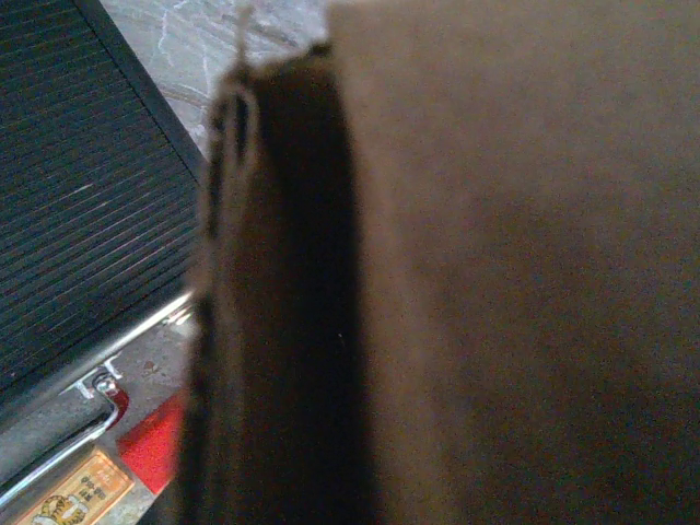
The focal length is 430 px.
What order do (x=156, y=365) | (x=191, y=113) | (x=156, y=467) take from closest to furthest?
(x=156, y=467) → (x=156, y=365) → (x=191, y=113)

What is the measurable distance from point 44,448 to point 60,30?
0.207 metres

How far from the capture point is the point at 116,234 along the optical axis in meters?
0.194

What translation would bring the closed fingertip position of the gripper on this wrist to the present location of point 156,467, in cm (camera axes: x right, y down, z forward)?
(-10.7, 7.3, 13.3)

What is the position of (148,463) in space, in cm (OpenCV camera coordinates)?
(-10.9, 10.5, 22.3)

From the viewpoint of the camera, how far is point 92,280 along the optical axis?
0.187 metres

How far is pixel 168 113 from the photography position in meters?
0.213

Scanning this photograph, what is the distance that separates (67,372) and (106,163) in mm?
93

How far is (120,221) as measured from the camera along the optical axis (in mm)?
195

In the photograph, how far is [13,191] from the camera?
17.5 centimetres

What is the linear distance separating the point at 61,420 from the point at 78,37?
0.193 m

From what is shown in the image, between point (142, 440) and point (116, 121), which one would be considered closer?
point (116, 121)

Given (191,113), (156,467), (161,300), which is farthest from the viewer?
(191,113)

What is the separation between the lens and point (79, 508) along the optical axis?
21.8 centimetres

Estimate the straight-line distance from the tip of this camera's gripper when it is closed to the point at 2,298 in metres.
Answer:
0.163

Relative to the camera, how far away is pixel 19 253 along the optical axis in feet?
0.570

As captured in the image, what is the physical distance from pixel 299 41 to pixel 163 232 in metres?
0.209

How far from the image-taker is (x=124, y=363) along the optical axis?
248 millimetres

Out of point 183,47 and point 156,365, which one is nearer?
point 156,365

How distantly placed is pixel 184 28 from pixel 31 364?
0.750 feet

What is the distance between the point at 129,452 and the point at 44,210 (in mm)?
127

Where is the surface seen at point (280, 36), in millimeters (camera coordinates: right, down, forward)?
(-57, -172, 324)

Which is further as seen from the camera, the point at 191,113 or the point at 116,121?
the point at 191,113

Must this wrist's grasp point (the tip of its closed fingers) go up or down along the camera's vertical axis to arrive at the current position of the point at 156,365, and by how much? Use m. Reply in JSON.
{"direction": "down", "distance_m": 0.027}

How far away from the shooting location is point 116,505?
0.785 ft

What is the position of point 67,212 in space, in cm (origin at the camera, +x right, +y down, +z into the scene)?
(-12.5, -2.2, 18.4)
